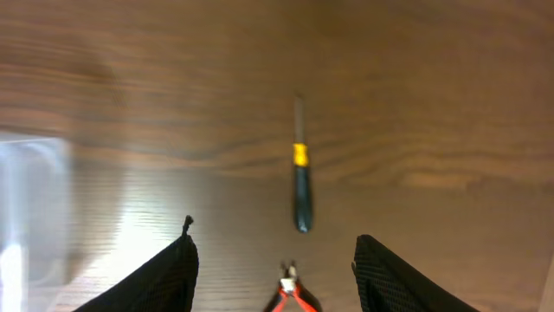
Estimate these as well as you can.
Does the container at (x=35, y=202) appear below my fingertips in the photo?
No.
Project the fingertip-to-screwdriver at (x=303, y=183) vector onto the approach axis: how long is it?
Roughly 19.6 cm.
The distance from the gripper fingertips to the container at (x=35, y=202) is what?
Approximately 29.4 cm.
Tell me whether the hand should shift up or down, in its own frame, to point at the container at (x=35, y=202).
Shift down.
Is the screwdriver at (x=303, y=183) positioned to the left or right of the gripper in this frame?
From what I can see, right.
